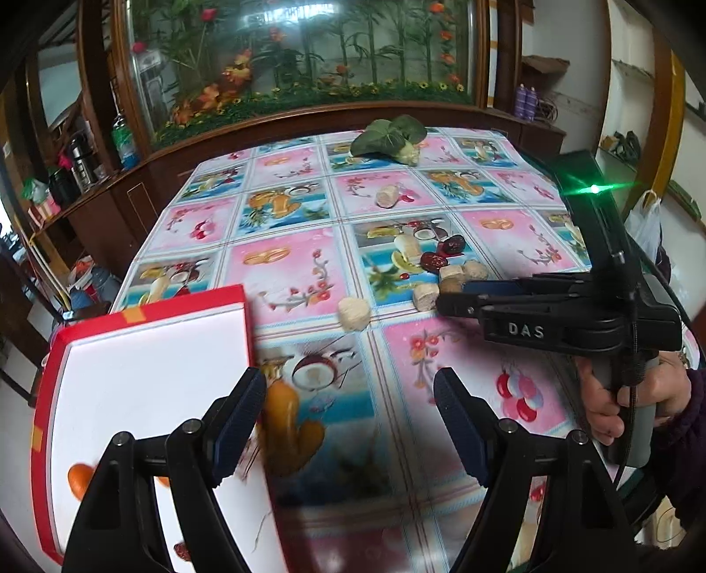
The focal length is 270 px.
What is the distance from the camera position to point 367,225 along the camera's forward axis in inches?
12.41

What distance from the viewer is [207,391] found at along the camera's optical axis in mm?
180

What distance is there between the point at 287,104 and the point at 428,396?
136.3cm

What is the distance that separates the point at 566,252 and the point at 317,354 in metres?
0.336

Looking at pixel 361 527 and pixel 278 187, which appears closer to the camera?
pixel 361 527

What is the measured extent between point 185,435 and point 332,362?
143 millimetres

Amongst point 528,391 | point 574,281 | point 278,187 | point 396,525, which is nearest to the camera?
point 396,525

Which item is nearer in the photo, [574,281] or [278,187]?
[574,281]

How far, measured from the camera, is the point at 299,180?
41.9 cm

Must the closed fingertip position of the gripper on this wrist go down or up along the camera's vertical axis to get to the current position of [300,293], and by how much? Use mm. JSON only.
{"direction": "up", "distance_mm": 39}

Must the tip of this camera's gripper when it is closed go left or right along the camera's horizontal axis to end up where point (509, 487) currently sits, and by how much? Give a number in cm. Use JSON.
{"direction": "right", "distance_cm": 3.9}

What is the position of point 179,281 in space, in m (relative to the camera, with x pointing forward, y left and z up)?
(0.272, 0.199, 0.019)

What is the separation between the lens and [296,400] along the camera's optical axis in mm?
183

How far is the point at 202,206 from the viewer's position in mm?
388

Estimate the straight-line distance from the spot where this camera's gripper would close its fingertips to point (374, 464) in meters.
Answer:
0.075

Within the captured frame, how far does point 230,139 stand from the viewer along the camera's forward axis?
1.036 metres

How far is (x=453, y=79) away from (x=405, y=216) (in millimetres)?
1370

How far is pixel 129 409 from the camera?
0.158 metres

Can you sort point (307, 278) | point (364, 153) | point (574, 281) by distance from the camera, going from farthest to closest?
point (364, 153)
point (307, 278)
point (574, 281)

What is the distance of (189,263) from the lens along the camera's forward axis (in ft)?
0.962

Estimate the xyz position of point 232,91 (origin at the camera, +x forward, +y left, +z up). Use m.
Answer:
(0.904, 0.550, 0.966)

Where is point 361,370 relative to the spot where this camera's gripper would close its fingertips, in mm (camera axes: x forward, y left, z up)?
(66, -8, -19)

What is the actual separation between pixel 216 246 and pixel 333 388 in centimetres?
24.0

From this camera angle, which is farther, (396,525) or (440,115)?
(440,115)

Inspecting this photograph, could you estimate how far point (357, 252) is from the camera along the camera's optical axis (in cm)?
28.5

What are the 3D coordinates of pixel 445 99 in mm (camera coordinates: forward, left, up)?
(1098, -504, 1054)

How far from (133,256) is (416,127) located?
153.8 cm
